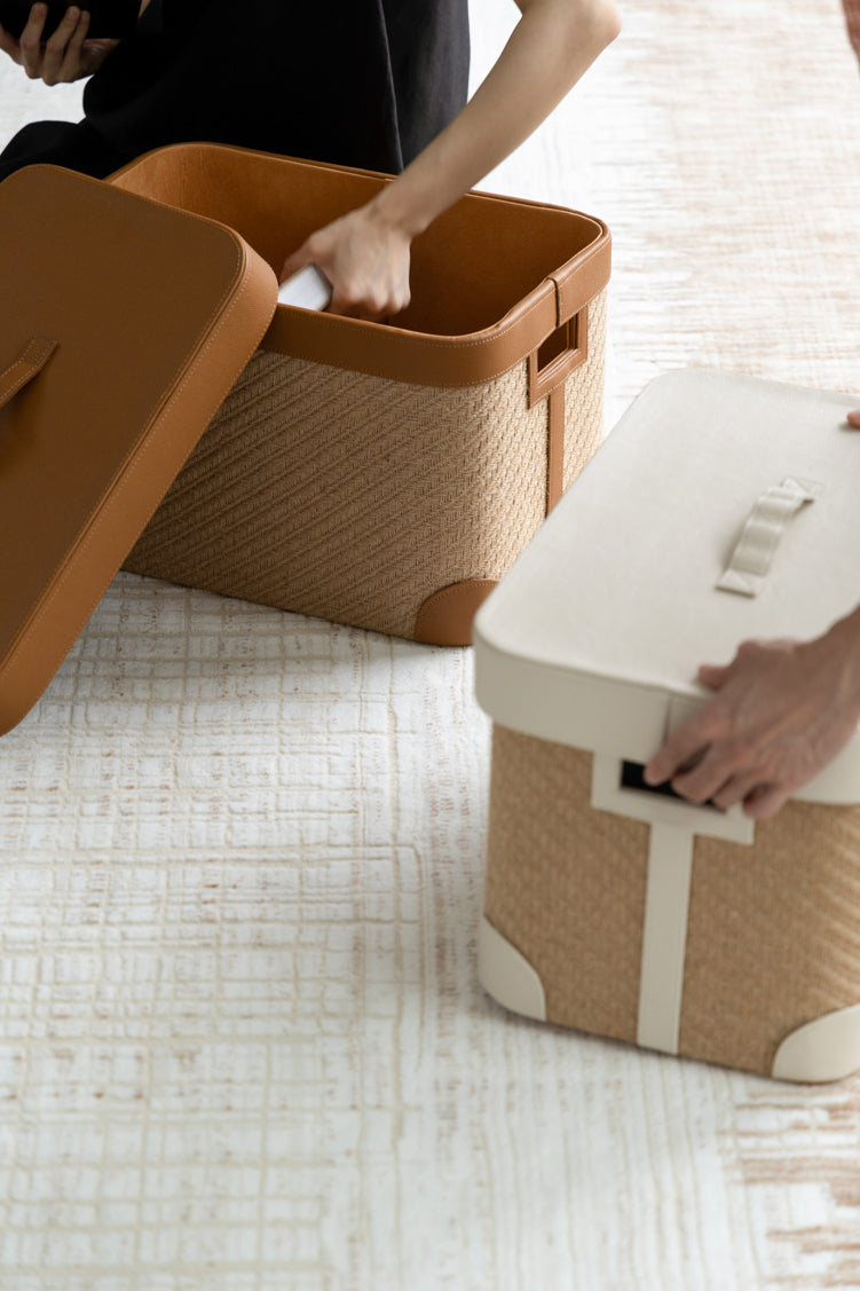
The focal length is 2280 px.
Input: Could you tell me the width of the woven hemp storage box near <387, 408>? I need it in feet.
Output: 1.2 ft.
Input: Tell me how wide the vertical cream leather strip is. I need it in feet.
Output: 0.1 ft.
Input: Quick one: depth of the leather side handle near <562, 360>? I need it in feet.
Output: 6.0 ft.
